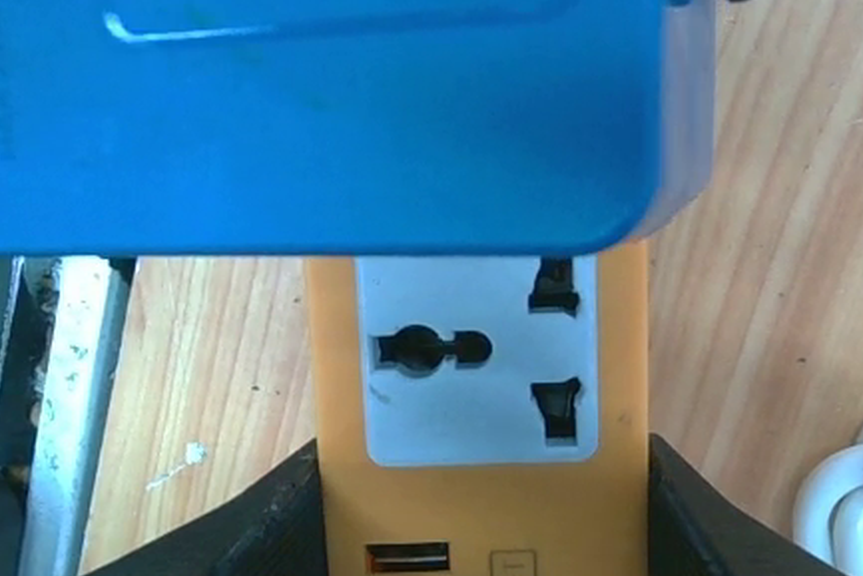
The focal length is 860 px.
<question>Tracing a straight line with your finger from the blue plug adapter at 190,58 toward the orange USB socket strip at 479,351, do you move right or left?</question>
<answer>right</answer>
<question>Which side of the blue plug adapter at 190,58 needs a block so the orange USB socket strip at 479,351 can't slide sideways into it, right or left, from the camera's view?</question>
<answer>right</answer>
